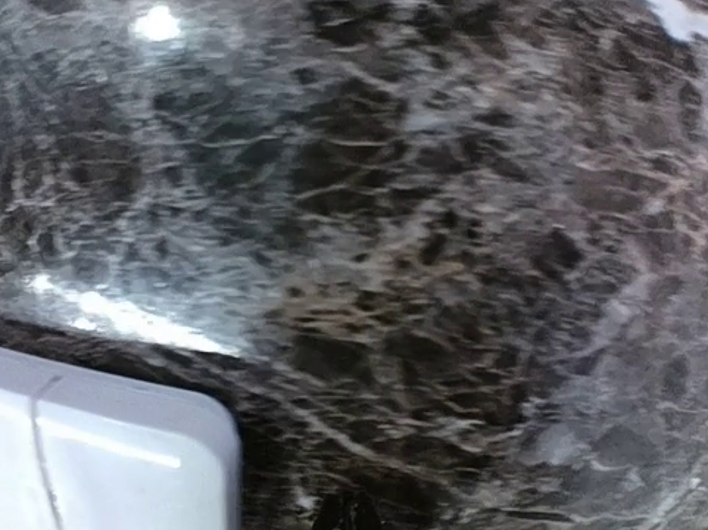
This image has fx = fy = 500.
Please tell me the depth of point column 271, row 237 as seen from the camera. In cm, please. 8.2
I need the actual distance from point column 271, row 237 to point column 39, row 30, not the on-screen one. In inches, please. 2.4
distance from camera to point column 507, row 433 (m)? 0.090
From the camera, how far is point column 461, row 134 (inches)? 3.0
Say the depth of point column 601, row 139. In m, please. 0.075
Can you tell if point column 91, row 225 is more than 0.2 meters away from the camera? no
